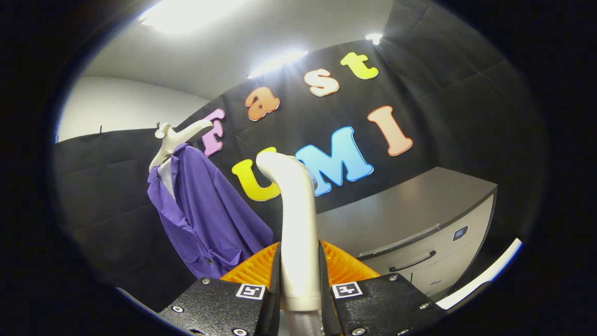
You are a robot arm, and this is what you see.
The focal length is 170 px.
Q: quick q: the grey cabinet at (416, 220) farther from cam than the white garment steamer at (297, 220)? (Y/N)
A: Y
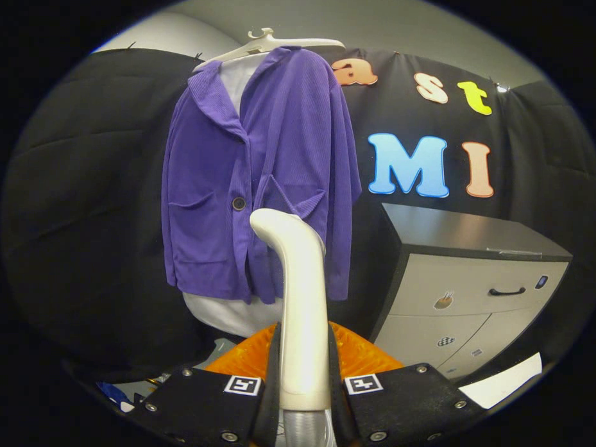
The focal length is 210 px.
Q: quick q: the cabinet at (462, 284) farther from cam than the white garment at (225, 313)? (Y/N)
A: N
